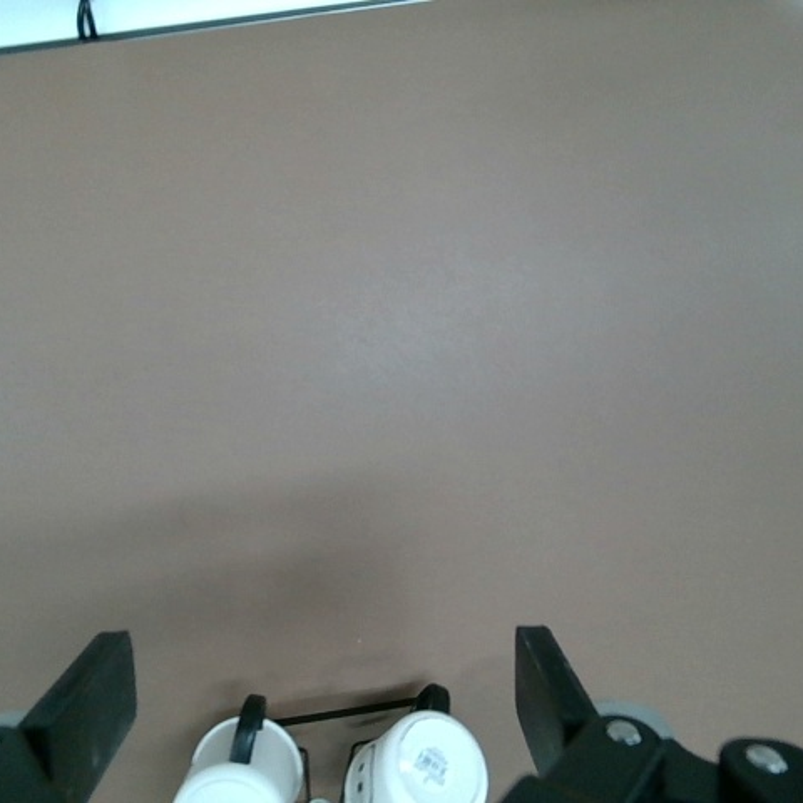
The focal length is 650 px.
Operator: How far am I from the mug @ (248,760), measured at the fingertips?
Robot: 39.0 cm
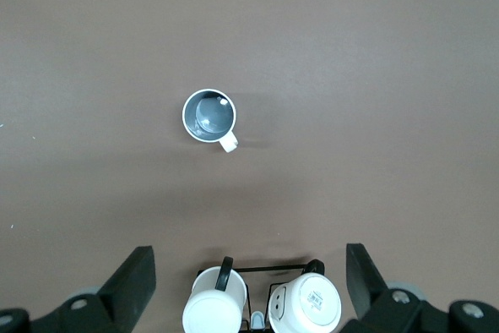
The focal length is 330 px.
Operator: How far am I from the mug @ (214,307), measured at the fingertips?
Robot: 36.1 cm
